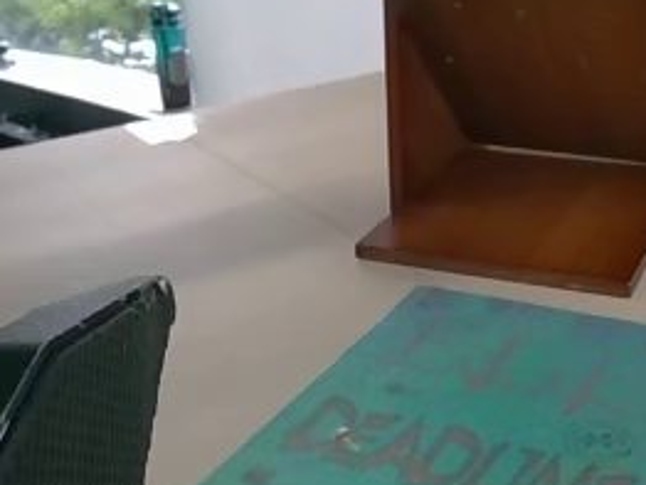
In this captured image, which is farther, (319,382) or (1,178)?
(1,178)

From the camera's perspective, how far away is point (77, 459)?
8.1 centimetres

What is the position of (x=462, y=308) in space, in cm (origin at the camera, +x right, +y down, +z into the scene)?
(6.2, 3.0, 43.4)

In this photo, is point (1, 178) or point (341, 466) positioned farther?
point (1, 178)

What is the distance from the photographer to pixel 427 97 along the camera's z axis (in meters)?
0.627

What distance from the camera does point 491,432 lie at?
34.7 cm

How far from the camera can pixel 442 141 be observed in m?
0.655

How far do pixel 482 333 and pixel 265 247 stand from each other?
0.688ft

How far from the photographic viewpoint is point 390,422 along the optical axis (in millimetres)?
361

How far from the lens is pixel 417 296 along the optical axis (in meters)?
0.451

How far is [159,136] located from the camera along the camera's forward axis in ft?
2.720

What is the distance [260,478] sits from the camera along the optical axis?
1.110 ft

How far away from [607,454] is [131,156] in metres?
0.545

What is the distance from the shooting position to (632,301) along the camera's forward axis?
486 millimetres

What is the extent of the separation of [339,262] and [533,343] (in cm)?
18.2

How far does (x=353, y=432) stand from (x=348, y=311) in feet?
0.509

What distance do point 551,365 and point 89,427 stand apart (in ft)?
1.052

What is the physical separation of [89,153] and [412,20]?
1.118 feet

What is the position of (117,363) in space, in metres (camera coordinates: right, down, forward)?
(-0.018, 0.011, 0.091)

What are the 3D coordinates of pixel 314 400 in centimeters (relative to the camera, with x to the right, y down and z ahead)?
(-0.3, 6.0, 38.0)
